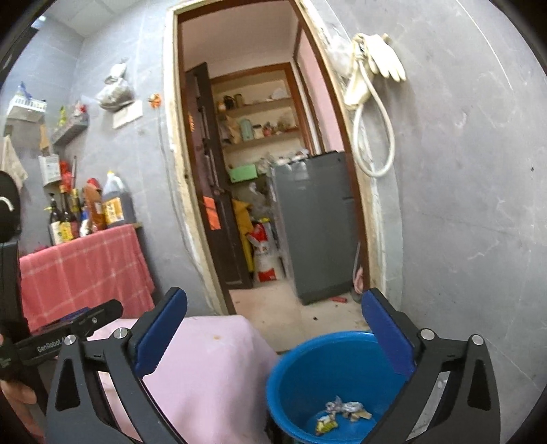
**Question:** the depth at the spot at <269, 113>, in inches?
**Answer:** Around 77 in.

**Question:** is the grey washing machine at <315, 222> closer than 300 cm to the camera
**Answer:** Yes

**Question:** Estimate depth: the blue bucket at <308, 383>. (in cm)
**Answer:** The blue bucket at <308, 383> sits about 36 cm away.

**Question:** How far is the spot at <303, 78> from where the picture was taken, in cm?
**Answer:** It's roughly 161 cm from the lens.

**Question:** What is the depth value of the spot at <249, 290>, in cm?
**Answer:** About 163 cm from the camera.

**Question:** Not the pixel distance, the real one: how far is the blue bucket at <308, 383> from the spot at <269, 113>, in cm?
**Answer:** About 221 cm apart.

